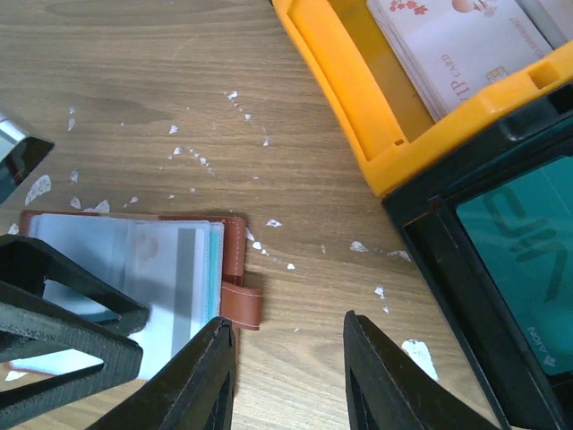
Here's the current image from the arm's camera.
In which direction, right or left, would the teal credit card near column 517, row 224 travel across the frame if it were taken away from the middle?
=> right
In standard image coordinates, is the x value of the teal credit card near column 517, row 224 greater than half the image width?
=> yes
